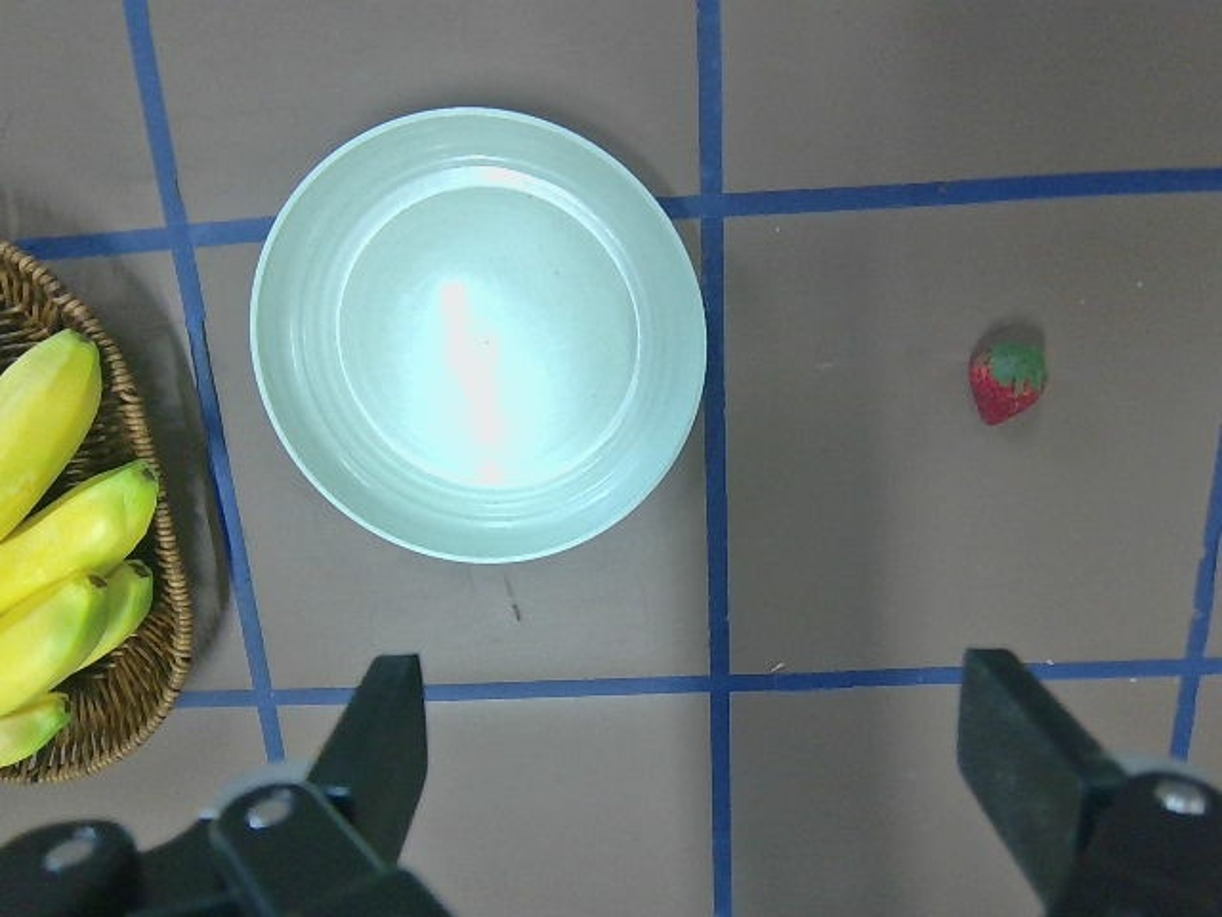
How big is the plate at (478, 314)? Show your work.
Physical size ≈ 19.4 cm
Edges: (251, 335), (705, 335)
Apparent size = 705 − 251 = 454 px
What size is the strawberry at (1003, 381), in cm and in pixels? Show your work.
Physical size ≈ 3.2 cm
Edges: (972, 392), (1046, 367)
Apparent size = √((1046 − 972)² + (392 − 367)²) = 78 px
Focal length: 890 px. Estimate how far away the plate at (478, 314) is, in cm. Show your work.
Distance from the camera = focal length × physical size ÷ apparent size = 890 × 19.4 ÷ 454 = 38.0 cm
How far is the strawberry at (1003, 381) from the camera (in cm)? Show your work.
Distance from the camera = focal length × physical size ÷ apparent size = 890 × 3.2 ÷ 78 = 36.5 cm
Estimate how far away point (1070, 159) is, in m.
0.38
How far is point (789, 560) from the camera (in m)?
0.44
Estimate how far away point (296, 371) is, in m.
0.39
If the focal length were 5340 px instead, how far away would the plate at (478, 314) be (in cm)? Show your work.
Distance from the camera = focal length × physical size ÷ apparent size = 5340 × 19.4 ÷ 454 = 228.2 cm
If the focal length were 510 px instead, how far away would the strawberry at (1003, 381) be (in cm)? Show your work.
Distance from the camera = focal length × physical size ÷ apparent size = 510 × 3.2 ÷ 78 = 20.9 cm
